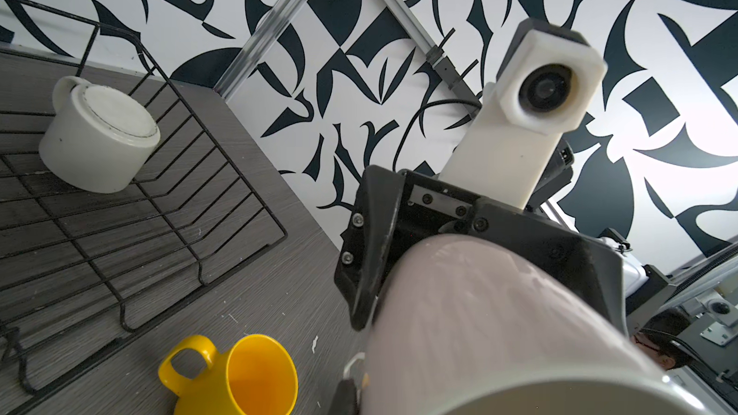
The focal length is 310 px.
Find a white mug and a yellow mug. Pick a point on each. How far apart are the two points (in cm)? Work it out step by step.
White mug: at (101, 138), depth ≈ 31.3 cm
Yellow mug: at (216, 403), depth ≈ 27.2 cm
Difference across the image ≈ 26.3 cm
Depth difference = 31.3 - 27.2 = 4.1 cm
Total distance = √(difference across the image² + depth difference²) = √(26.3² + 4.1²) = 26.6 cm
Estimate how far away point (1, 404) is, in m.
0.230
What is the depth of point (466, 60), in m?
0.697
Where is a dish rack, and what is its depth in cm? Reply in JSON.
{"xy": [42, 264], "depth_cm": 29.5}
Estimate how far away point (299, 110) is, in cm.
81.1
